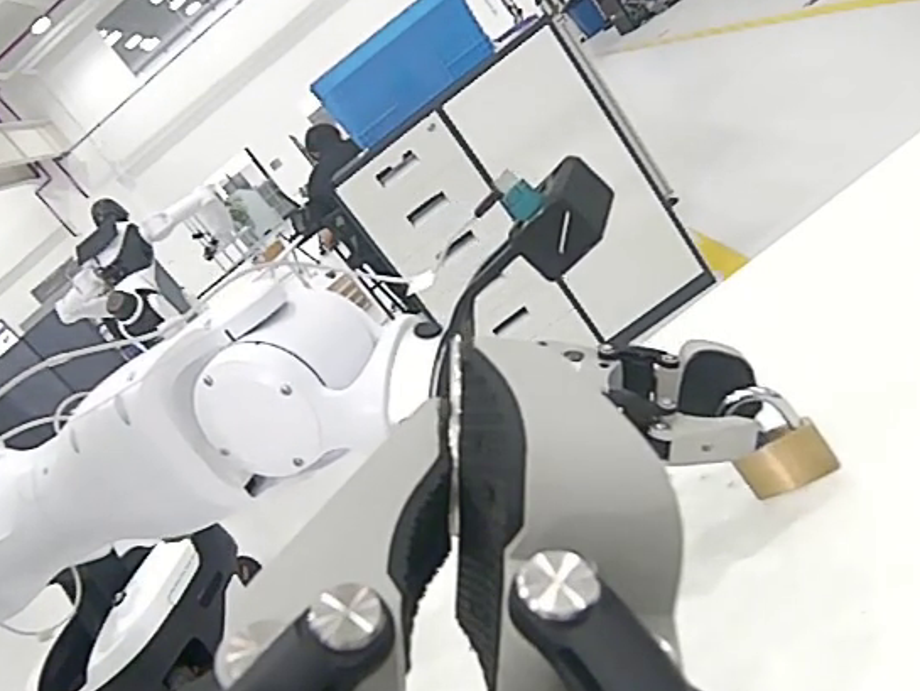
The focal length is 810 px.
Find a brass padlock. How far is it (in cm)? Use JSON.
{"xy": [794, 457], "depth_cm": 40.4}
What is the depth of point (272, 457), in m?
0.454
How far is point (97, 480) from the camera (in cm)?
48.7
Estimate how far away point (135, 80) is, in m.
5.926
